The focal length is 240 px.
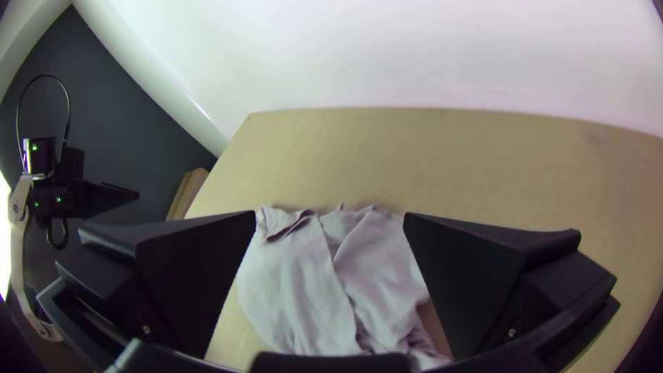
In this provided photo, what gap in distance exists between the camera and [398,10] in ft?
0.973

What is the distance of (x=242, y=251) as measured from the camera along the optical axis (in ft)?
0.290

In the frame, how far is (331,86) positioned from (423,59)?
21.8 cm

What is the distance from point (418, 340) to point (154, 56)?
1.174m

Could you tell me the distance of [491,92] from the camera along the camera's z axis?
328mm

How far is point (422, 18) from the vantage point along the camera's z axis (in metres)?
0.291

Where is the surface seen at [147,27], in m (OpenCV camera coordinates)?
(-0.660, -0.472, 0.565)

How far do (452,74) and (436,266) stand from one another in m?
0.364

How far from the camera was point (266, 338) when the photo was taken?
0.850 ft

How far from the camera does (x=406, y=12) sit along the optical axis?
29.5cm

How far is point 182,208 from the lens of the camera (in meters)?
1.179

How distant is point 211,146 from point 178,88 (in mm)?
597

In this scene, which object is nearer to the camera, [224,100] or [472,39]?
[472,39]

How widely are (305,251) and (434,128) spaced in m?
0.290

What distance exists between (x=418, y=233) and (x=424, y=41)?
1.102 ft

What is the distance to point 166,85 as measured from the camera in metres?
0.925

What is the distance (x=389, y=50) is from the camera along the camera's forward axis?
1.206ft

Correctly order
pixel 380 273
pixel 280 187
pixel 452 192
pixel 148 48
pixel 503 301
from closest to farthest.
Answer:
pixel 503 301 < pixel 380 273 < pixel 452 192 < pixel 280 187 < pixel 148 48

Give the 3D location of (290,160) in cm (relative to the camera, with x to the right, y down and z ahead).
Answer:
(-8.6, 0.6, 51.1)

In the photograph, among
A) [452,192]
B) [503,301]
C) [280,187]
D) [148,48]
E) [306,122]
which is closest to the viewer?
[503,301]

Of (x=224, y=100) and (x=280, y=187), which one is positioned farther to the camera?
(x=224, y=100)

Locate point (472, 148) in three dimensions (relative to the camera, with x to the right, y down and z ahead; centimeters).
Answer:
(22.1, -1.5, 32.2)
